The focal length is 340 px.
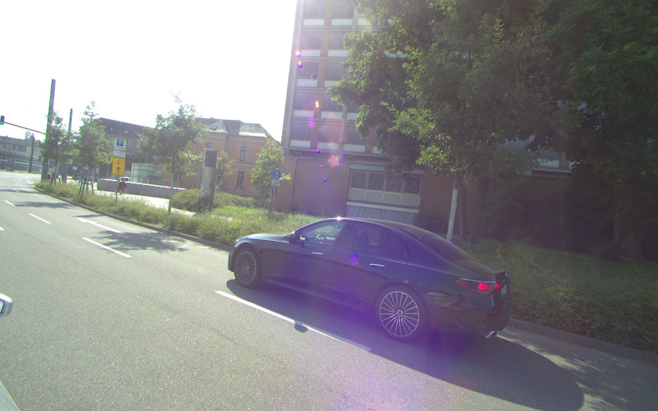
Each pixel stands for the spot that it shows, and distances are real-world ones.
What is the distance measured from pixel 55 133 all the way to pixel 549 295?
120 feet

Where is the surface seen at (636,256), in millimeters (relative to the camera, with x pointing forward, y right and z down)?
(14374, 13003, 1694)

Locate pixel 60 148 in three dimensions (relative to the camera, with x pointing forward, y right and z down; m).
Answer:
(28.96, -23.15, -5.45)

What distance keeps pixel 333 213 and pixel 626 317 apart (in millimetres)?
23254

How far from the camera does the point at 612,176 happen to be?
30.9 feet

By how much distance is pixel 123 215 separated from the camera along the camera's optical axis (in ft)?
50.9

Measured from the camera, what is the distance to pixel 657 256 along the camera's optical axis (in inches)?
716

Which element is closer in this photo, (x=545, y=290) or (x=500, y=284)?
(x=500, y=284)

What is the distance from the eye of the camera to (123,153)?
59.3 ft

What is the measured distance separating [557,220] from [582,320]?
66.5ft

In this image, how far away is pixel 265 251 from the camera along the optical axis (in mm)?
5677

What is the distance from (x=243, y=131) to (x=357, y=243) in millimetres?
56845

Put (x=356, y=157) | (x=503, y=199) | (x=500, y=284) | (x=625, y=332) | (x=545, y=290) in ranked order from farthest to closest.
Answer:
(x=356, y=157), (x=503, y=199), (x=545, y=290), (x=625, y=332), (x=500, y=284)

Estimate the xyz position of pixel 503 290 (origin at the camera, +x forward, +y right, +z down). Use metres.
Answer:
(3.95, 2.02, 0.85)

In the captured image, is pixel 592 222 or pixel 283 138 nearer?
pixel 592 222

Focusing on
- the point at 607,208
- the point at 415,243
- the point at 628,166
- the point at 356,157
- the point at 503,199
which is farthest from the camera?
the point at 356,157

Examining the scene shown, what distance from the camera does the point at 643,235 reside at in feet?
55.1

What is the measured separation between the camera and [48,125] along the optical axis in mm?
28706

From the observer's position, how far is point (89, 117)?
2147cm

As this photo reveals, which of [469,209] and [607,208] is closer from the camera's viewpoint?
[607,208]

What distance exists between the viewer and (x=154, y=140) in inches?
531

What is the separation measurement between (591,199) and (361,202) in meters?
15.2

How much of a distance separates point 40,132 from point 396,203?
30.9 meters
